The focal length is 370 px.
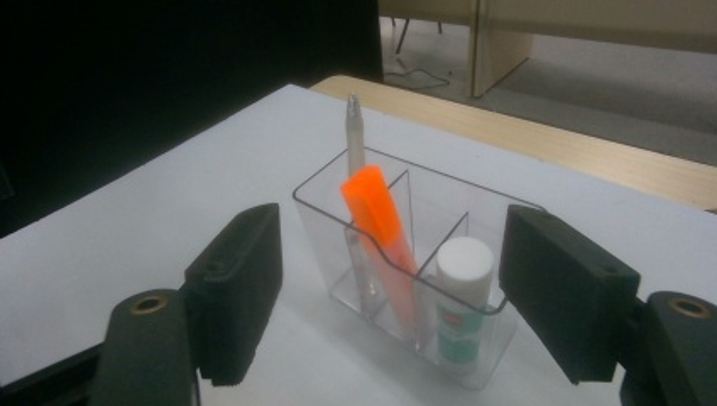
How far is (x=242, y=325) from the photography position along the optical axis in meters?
0.070

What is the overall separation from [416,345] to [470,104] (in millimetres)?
1738

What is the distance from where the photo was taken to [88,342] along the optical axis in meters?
0.283

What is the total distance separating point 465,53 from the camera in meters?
2.193

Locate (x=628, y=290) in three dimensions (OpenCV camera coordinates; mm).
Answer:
(48, 15, 65)

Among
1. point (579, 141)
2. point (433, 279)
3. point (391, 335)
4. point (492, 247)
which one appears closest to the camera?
point (433, 279)

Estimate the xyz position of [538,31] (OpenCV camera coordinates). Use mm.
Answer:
(725, -690, 1466)

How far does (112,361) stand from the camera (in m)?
0.050

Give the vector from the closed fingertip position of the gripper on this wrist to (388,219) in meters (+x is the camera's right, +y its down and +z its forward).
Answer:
(0.007, 0.002, 0.083)

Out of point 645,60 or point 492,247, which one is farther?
point 645,60

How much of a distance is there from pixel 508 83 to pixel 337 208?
194.1 cm

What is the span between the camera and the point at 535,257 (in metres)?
0.084

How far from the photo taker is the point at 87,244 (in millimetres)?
370

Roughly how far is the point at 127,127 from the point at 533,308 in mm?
762

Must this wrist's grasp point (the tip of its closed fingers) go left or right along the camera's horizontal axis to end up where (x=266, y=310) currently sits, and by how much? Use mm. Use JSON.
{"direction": "left", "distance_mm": 30}

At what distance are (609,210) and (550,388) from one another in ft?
0.555

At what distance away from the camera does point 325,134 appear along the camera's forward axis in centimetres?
46.3

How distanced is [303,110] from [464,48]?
2.054 meters

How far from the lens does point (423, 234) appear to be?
247 mm

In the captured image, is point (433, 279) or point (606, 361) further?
point (433, 279)

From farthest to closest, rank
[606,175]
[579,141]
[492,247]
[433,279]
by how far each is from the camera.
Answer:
[579,141] → [606,175] → [492,247] → [433,279]

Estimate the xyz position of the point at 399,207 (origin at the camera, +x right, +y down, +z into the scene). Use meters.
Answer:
(0.027, 0.003, 0.236)

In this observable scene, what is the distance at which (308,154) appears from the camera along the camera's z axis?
434 mm

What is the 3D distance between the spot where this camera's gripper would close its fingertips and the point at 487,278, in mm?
77

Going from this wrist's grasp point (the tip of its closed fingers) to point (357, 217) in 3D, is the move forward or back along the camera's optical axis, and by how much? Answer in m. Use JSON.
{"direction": "forward", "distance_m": 0.082}

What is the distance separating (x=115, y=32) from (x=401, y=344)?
70.9cm

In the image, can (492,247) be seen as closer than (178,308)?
No
